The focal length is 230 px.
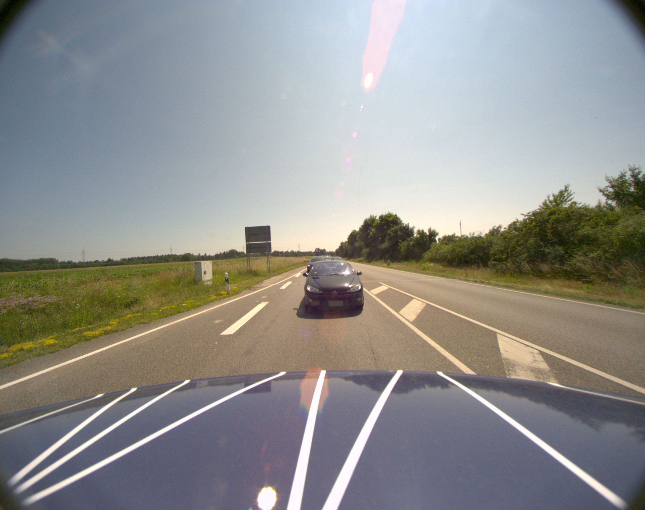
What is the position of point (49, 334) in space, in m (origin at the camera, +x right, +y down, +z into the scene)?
(-6.81, 1.91, 5.62)

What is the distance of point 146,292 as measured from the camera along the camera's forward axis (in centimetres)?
950

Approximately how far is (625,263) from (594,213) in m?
4.07

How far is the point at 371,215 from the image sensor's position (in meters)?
55.4

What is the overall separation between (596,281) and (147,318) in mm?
17810

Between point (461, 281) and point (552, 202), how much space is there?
16845 millimetres

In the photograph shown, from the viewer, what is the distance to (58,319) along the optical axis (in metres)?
6.46

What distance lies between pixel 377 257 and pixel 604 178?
109 ft

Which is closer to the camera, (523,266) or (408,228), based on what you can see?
(523,266)

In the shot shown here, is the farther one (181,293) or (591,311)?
(181,293)

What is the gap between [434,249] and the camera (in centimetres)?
2540

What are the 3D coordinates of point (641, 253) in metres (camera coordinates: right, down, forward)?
(13.32, -0.15, 9.48)

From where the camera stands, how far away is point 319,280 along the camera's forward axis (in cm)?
653

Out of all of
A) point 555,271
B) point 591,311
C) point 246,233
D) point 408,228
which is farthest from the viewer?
point 408,228

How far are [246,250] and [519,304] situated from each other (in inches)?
736

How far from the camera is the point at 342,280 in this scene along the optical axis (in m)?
6.61

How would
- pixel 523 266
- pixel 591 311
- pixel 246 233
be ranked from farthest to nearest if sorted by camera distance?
1. pixel 246 233
2. pixel 523 266
3. pixel 591 311

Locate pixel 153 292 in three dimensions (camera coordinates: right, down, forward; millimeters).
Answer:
(-8037, 1653, 10697)

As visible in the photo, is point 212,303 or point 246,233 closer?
point 212,303

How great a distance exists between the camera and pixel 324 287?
6013 millimetres

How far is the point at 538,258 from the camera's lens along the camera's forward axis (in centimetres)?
1336

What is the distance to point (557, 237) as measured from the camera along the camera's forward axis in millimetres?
13094

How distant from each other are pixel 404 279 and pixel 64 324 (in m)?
14.7
